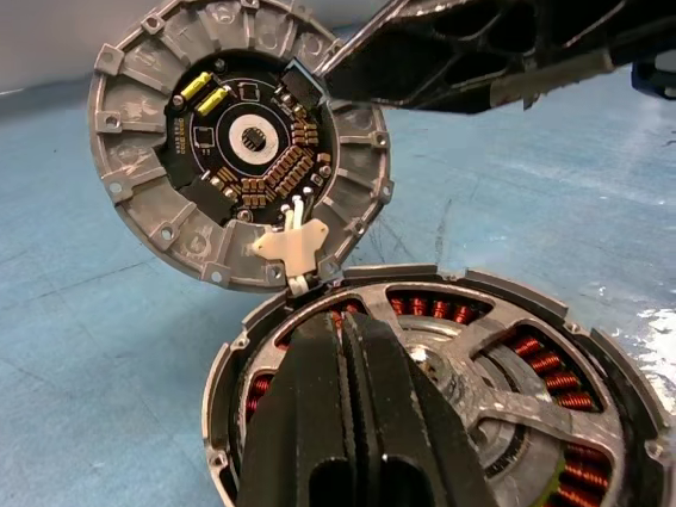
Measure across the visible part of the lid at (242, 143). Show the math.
Physical size ≈ 8.3 cm
Edge pixels: (143, 17), (338, 267)
Apparent size = sqrt((338 - 143)^2 + (267 - 17)^2) = 317 px
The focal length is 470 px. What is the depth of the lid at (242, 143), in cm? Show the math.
Distance from the camera = focal length * physical size / apparent size = 470 * 8.3 / 317 = 12.3 cm
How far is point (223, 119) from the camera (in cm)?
13.0
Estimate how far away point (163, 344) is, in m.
0.209
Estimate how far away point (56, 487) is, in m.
0.161
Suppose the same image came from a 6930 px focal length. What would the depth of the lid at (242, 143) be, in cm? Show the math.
Distance from the camera = focal length * physical size / apparent size = 6930 * 8.3 / 317 = 181.4 cm
